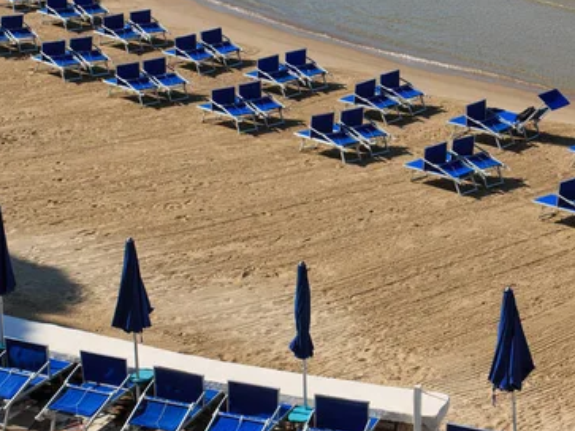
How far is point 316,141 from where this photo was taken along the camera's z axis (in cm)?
2000

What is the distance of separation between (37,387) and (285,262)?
464 cm

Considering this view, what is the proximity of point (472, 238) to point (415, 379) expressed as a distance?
391 cm

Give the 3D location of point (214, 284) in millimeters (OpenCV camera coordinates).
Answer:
(-823, 779, 15563)

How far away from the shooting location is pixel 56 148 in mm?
19821

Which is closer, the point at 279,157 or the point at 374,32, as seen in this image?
the point at 279,157

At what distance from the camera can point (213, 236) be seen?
16870 mm

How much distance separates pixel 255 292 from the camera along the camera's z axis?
15.4m

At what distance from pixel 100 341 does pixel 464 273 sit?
16.3 feet

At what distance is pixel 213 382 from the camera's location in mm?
11987

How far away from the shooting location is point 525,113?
20721mm

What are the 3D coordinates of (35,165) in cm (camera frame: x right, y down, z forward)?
(-349, -69, 1913)

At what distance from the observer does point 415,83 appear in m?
24.3

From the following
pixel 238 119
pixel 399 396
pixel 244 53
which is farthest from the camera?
pixel 244 53

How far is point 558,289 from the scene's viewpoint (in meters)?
15.5

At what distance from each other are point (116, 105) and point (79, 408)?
10600 millimetres

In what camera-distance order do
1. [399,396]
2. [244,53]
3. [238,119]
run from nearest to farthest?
[399,396], [238,119], [244,53]

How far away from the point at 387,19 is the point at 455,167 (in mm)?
11229

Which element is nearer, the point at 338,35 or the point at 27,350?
the point at 27,350

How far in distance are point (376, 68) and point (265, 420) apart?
14.7 metres

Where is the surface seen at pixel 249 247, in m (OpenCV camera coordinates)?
(-0.46, 0.39, 16.56)

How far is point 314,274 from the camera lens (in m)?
15.9

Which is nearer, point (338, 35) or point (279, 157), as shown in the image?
point (279, 157)
